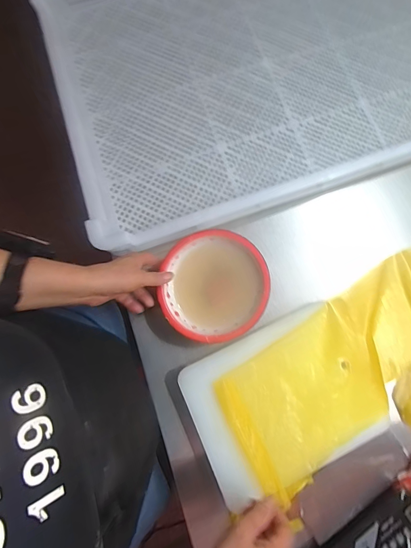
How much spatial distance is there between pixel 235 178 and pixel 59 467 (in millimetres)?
469

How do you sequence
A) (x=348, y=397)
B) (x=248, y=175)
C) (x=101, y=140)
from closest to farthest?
1. (x=348, y=397)
2. (x=248, y=175)
3. (x=101, y=140)

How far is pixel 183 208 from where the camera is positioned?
576mm

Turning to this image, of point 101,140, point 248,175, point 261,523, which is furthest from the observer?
point 101,140

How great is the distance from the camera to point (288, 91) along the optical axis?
568 millimetres

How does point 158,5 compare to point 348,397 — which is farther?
point 158,5

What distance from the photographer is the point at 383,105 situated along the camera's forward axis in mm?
548

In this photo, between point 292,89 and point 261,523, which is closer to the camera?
point 261,523

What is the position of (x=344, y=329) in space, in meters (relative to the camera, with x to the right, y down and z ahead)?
(0.219, 0.083, 0.484)

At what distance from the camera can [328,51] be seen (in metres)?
0.566

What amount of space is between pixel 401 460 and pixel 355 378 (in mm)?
150

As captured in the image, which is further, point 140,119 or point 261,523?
point 140,119

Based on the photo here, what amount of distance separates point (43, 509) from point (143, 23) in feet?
2.543

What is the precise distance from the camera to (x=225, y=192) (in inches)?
22.19

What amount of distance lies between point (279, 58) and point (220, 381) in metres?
0.608

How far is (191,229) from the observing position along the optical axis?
539 mm

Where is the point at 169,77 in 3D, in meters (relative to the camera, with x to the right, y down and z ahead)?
(-0.072, -0.401, 0.617)

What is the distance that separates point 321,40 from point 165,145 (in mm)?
384

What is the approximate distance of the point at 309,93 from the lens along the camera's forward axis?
1.845 ft

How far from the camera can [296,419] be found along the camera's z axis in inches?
18.64

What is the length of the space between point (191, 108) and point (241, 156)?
0.145 meters

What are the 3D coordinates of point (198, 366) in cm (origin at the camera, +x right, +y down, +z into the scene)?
(-0.7, 14.0, 52.5)

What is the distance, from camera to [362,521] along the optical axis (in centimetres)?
48.0
